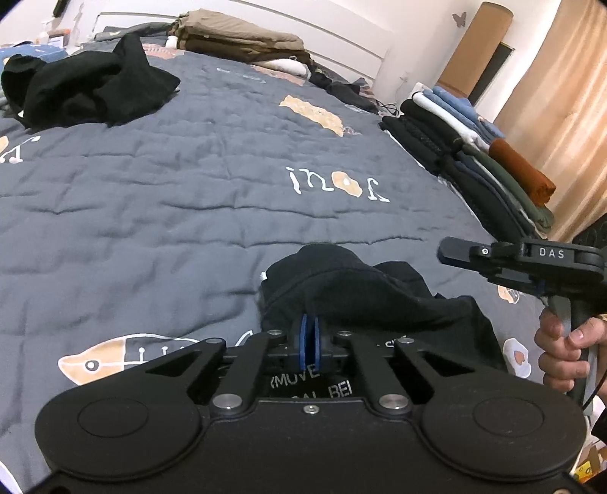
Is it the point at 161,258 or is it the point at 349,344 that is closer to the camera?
the point at 349,344

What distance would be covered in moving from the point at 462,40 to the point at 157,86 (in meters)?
2.213

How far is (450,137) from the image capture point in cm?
75.5

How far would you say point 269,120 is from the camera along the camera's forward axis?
550mm

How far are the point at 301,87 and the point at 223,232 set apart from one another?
0.980 metres

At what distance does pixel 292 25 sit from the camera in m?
1.191

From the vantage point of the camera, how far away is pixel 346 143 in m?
0.636

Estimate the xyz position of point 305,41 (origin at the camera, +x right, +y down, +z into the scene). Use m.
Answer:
(-0.032, -1.174, 1.285)

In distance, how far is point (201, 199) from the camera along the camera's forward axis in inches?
10.78

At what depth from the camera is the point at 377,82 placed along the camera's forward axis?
5.518 feet

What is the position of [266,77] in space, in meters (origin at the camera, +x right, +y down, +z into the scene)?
(-0.162, -0.641, 0.902)

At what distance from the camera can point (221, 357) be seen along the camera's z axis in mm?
89

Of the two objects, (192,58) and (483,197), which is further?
(192,58)

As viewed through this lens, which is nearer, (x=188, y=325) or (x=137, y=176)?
(x=188, y=325)

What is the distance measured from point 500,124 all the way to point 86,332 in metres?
2.088

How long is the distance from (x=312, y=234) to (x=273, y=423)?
0.269m

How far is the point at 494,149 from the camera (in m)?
0.653

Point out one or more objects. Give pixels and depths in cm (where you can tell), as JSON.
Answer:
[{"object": "white headboard", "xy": [341, 34], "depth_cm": 131.9}, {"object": "black garment", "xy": [360, 288], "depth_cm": 16.7}, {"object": "grey quilted bedspread", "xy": [159, 198], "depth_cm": 24.7}, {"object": "beige curtain", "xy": [561, 87]}]
